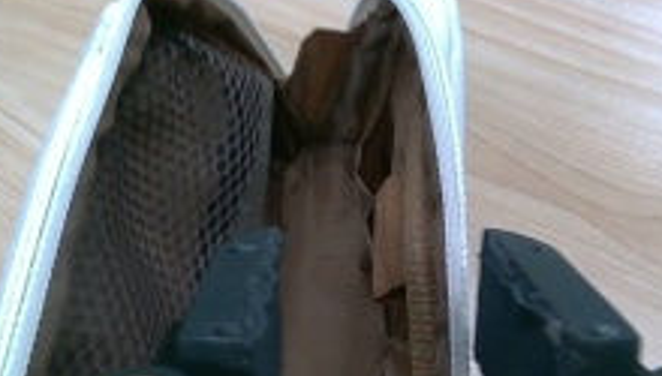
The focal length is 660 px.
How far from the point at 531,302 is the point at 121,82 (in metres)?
0.10

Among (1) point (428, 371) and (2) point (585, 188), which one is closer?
(1) point (428, 371)

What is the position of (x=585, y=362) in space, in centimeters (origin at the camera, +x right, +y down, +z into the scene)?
(2.8, 1.9, 7.0)

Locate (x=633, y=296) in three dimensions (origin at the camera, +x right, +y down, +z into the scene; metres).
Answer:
(0.099, 0.036, 0.213)

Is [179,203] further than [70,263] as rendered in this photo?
Yes

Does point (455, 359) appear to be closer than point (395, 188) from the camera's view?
Yes

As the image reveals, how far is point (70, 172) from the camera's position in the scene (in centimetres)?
12.7

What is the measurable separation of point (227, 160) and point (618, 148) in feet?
0.47

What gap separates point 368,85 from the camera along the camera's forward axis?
212mm

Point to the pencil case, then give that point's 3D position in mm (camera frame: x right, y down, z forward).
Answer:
(139, 151), at (-49, -9, 169)

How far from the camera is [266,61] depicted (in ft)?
0.70

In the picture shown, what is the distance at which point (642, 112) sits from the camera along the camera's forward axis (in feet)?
0.81

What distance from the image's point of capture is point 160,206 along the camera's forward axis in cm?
16.9

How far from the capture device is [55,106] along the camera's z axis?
282 millimetres

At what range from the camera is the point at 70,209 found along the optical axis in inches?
4.95

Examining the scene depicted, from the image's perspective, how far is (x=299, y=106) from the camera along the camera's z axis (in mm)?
224

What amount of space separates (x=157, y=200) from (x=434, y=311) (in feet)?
0.32

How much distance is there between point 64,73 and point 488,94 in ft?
0.59
